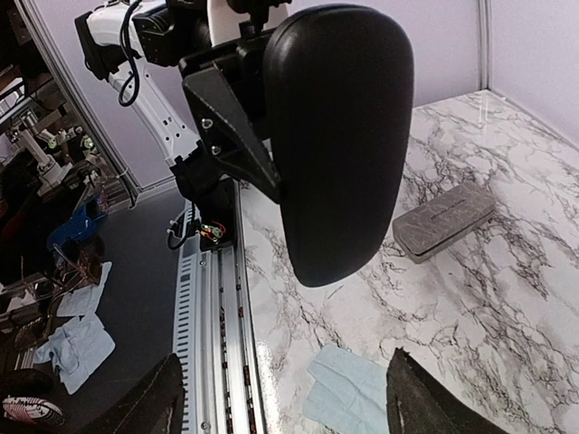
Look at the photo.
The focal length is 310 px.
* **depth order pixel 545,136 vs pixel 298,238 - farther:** Pixel 545,136.
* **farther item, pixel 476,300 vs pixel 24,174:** Pixel 24,174.
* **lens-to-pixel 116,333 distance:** 46.2cm.
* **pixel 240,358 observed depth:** 38.0cm.
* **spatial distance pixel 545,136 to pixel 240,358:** 72.5cm.
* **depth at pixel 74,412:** 35.8cm.
